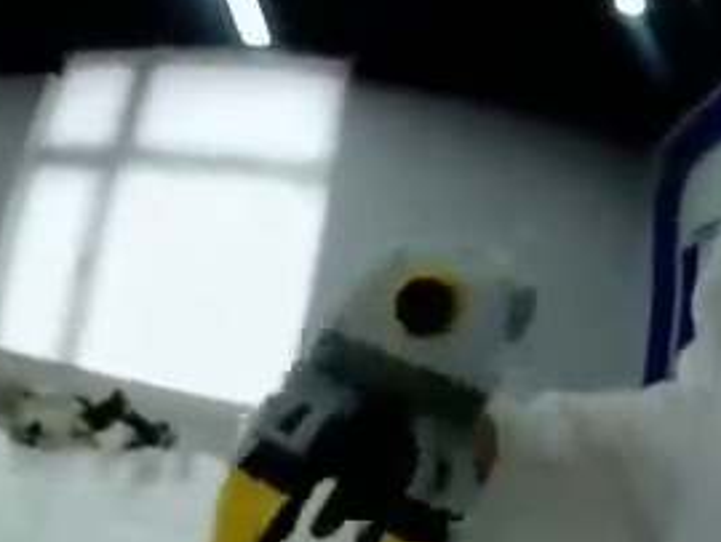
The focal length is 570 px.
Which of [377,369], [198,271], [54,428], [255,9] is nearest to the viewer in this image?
[377,369]

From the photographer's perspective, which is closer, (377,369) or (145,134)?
(377,369)

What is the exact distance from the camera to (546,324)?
247.4 centimetres

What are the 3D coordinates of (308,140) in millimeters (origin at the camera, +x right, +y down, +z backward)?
(-231, -626, -2639)

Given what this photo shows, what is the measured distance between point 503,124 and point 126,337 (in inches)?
81.38

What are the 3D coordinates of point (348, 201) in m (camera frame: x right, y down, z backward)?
(-0.050, -0.317, -2.574)

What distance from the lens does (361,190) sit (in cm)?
258.5

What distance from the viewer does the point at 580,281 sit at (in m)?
2.516

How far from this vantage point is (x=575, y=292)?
2506mm

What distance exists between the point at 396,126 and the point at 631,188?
121.0 cm

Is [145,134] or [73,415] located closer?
[73,415]

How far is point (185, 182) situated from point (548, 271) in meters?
1.735

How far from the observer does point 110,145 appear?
262.4 centimetres

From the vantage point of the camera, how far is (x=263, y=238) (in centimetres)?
253.9

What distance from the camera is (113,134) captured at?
2.641 meters

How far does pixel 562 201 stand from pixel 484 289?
256.5 centimetres

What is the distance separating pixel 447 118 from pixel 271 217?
975 mm

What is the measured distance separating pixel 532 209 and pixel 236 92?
1.524 meters

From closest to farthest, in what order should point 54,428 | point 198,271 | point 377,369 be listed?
point 377,369 < point 54,428 < point 198,271

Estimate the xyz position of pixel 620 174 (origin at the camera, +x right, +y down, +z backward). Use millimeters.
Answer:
(1320, -527, -2635)

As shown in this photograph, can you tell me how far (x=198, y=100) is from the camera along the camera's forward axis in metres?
2.680

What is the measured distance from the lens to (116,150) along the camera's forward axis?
2.620 m

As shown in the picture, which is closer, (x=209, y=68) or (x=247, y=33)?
(x=247, y=33)
